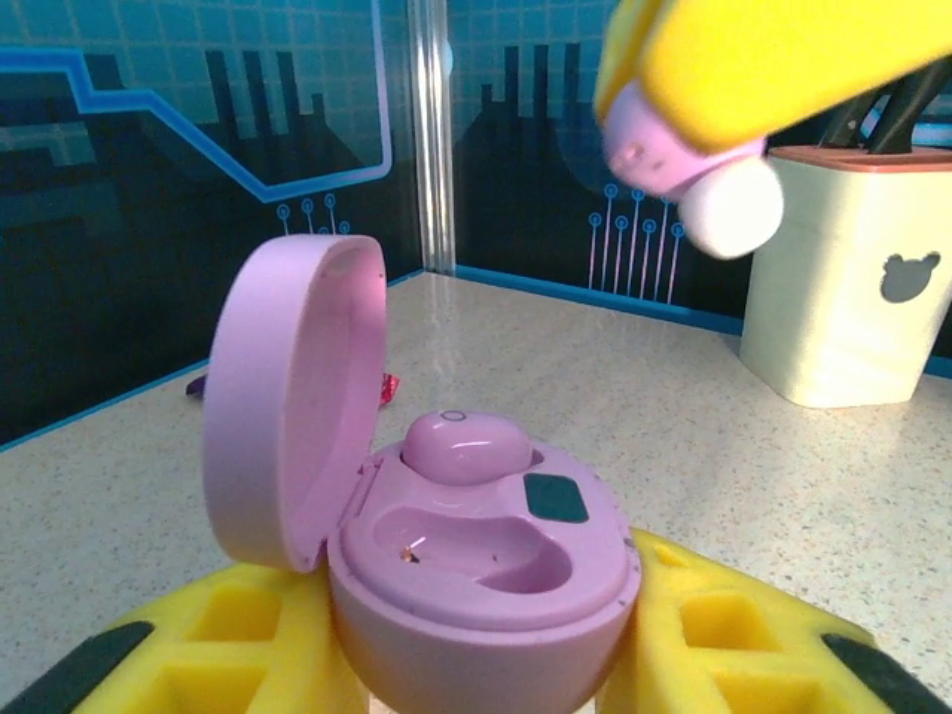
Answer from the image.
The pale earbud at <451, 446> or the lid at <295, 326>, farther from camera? The pale earbud.
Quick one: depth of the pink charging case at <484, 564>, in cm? Roughly 7.2 centimetres.
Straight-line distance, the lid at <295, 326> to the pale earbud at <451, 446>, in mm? Roughly 40 millimetres.
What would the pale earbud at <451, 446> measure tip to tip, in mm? Roughly 20 millimetres.
